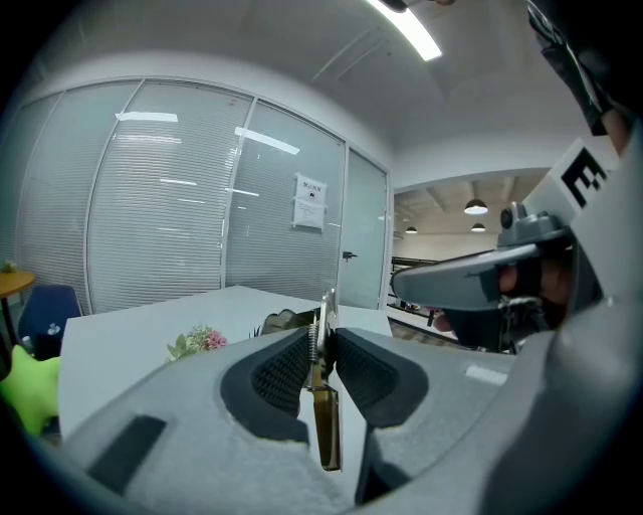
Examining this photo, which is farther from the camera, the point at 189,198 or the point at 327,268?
the point at 327,268

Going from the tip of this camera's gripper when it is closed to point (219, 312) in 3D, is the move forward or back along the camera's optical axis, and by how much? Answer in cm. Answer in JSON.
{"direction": "forward", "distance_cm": 45.2}

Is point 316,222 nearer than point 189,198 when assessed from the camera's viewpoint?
No

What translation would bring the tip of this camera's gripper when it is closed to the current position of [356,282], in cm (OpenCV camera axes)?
(42.6, 27.9, 169.7)

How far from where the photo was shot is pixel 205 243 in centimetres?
87.9

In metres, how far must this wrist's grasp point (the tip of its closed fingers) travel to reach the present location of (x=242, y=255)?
1.09

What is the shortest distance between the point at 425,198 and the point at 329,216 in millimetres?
4983

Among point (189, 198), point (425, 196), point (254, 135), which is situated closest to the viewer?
point (189, 198)

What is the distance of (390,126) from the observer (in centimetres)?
211.2

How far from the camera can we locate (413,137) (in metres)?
1.86

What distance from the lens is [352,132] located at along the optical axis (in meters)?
1.58

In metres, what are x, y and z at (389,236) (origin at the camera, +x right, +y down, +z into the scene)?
(1.041, -0.276, 2.175)

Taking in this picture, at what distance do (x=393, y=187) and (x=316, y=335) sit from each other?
8.661 feet

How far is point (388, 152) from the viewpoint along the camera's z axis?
6.790ft

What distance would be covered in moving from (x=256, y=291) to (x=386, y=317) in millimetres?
783

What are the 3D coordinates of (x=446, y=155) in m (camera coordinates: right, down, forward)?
(1.746, -1.384, 1.510)

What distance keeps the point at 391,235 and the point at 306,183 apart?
155.7 centimetres

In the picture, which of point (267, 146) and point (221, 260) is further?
point (267, 146)

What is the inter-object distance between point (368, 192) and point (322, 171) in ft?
2.49

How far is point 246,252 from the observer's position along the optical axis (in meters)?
1.05

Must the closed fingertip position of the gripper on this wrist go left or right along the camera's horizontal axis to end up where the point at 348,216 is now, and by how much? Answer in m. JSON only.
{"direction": "right", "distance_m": 0.297}

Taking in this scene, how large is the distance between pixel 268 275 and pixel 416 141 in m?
2.84

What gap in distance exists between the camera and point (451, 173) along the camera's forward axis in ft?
4.91

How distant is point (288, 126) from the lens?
1.13 metres

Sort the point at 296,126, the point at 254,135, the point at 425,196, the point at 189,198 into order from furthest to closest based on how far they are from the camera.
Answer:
the point at 425,196 > the point at 296,126 > the point at 254,135 > the point at 189,198

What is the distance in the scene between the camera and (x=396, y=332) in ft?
5.91

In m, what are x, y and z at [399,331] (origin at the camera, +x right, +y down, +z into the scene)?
(1.085, 1.056, 1.826)
